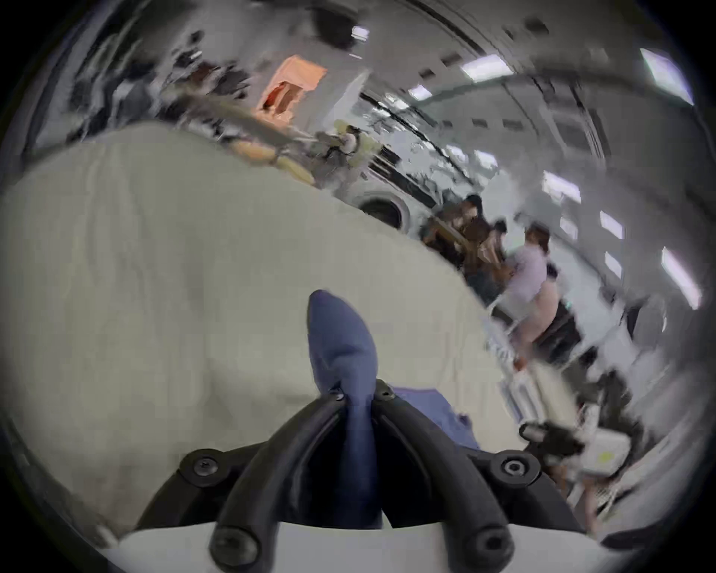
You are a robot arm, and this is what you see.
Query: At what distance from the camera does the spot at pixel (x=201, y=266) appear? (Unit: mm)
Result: It's roughly 269 millimeters from the lens.
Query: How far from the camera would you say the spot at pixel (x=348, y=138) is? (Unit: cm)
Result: Close to 485.4 centimeters.
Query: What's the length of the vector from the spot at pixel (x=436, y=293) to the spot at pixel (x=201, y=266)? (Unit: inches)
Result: That's roughly 27.5 inches.
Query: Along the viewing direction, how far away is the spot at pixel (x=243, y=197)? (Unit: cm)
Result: That's 48.9 centimeters.
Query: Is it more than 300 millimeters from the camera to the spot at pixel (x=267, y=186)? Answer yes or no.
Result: yes
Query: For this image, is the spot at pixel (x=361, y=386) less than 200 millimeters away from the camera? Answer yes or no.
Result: yes
